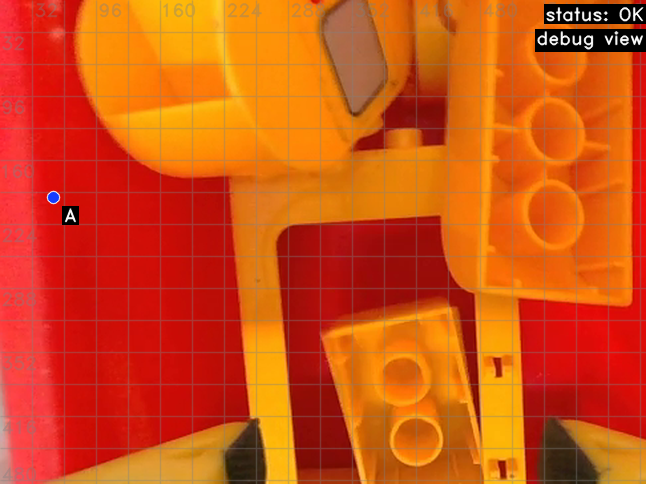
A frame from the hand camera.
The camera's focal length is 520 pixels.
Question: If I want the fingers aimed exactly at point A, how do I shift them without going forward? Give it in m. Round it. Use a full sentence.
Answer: For the TCP to aim directly at point A, the required in-plane correction is 0.05 m left and 0.05 m up.

